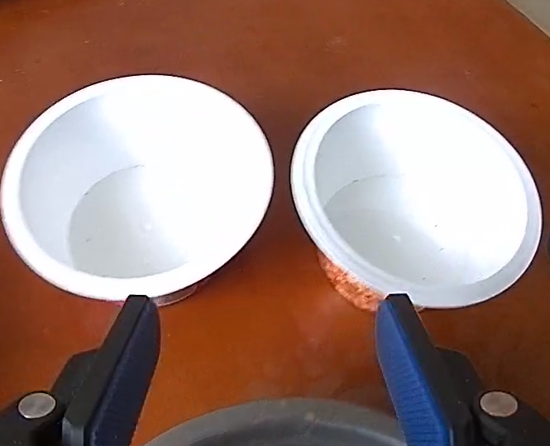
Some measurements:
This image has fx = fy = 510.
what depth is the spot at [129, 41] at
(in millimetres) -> Approx. 313 millimetres
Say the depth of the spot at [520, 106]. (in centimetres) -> Approx. 31.4 centimetres
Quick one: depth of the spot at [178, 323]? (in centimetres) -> Approx. 21.7 centimetres
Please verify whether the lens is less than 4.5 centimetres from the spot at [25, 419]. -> No
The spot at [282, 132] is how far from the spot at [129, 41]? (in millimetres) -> Approx. 127 millimetres
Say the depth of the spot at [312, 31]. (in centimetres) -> Approx. 33.4 centimetres
